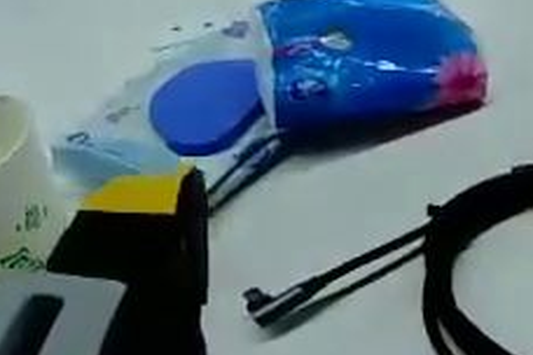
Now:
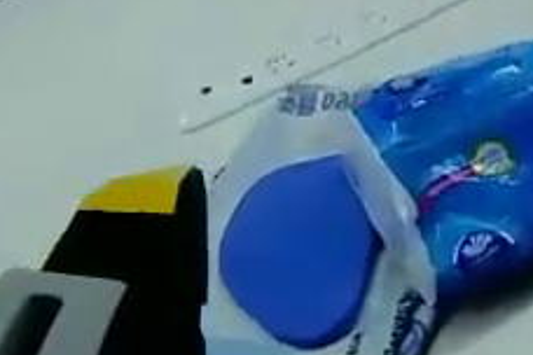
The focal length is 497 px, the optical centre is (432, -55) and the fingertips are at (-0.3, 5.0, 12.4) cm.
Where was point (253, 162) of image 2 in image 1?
[192, 57]
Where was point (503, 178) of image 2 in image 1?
[341, 52]
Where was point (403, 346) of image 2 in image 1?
[250, 157]
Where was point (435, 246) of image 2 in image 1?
[280, 83]
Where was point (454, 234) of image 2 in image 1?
[293, 75]
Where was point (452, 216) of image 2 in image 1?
[295, 65]
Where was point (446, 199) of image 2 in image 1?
[295, 57]
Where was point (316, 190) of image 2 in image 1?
[229, 74]
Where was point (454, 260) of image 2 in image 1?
[289, 89]
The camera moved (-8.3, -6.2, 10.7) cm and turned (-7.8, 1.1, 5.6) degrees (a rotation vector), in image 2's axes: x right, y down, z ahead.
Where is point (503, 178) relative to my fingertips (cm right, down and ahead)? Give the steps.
Match in image 1: (341, 52)
Lens distortion: too large to triangulate
Depth ≈ 17.9 cm
Right of the camera ≈ 2.8 cm
Down from the camera ≈ 9.2 cm
Offset = (right, down, depth) − fingertips = (2.8, 9.2, 17.9) − (-0.3, 5.0, 12.4) = (3.1, 4.2, 5.5) cm
Between the fingers? no
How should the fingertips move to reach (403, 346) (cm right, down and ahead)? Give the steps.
Match in image 1: (250, 157)
Lens distortion: too large to triangulate
Depth ≈ 14.5 cm
Right of the camera ≈ -1.1 cm
Down from the camera ≈ 15.5 cm
Offset = (right, down, depth) − fingertips = (-1.1, 15.5, 14.5) − (-0.3, 5.0, 12.4) = (-0.8, 10.5, 2.1) cm
Between the fingers? no
